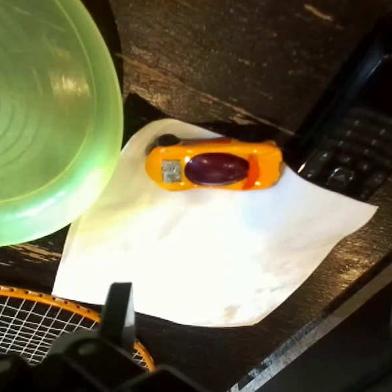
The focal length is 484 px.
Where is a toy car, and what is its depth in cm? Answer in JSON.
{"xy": [215, 165], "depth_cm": 26.2}
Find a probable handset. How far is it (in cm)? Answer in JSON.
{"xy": [376, 123], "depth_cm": 24.2}
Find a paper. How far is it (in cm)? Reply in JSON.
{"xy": [203, 264], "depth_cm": 32.6}
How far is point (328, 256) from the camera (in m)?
0.335
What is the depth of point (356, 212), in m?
0.276
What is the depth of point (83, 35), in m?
0.223
